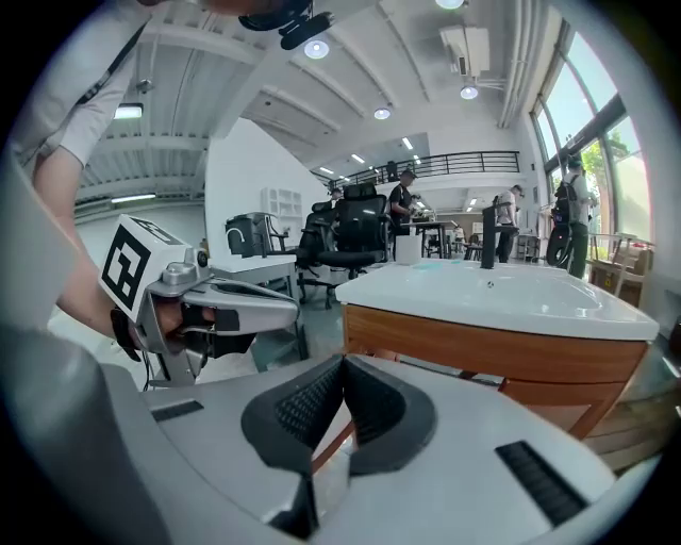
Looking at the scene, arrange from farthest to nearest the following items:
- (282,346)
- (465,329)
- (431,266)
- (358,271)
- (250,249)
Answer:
(250,249) → (358,271) → (282,346) → (431,266) → (465,329)

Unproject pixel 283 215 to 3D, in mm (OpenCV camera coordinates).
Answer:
(-1524, -1491, 3747)

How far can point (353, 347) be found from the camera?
1.021 ft

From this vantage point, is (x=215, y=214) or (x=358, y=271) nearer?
(x=358, y=271)

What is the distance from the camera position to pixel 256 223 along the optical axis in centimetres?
207.0

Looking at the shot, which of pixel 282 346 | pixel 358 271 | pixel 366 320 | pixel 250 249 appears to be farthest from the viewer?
pixel 250 249

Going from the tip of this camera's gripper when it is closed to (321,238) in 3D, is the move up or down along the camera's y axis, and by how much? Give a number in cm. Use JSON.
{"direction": "up", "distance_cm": 39.3}

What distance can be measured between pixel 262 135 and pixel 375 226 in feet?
13.23

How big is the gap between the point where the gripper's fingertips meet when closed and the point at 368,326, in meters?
0.19

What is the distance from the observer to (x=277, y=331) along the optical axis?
50.50 inches

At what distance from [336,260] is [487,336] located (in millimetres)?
1145

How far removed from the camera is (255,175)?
296.8cm

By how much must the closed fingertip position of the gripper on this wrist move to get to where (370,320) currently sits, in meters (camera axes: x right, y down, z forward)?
(0.054, 0.028, 0.170)

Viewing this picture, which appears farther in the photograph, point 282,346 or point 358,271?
point 358,271

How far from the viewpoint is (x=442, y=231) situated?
6.568ft

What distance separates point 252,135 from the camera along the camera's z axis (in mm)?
2729

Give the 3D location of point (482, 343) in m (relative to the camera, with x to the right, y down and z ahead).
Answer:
(0.192, 0.095, 0.173)

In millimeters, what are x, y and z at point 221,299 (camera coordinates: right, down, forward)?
(-100, 20, 112)

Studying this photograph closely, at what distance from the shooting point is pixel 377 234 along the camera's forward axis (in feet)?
4.98

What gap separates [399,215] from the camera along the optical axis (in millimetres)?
2370

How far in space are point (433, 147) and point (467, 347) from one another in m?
7.27

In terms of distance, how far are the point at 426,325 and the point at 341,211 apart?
1.73 meters

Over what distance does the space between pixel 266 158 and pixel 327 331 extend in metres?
4.21

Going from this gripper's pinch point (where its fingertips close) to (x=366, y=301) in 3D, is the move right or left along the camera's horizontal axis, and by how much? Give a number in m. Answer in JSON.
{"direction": "right", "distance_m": 0.045}

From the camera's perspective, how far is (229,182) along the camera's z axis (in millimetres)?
2334

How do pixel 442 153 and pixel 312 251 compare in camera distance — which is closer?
pixel 312 251

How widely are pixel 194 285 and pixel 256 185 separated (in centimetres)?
394.9
